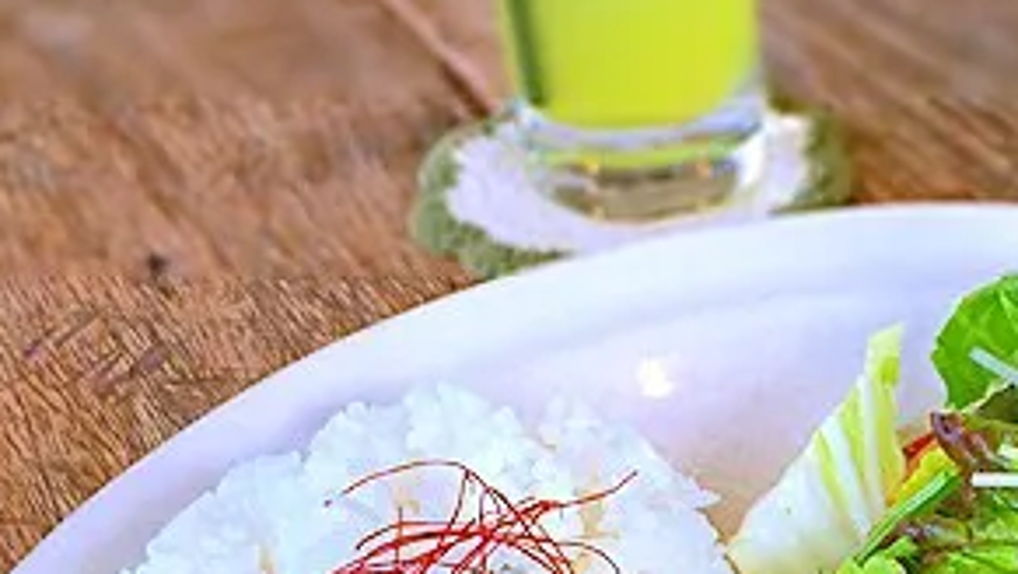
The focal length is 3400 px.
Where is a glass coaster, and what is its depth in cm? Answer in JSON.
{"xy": [543, 229], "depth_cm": 63.7}
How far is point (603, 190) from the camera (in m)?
0.64
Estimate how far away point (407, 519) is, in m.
0.52
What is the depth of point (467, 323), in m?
0.58
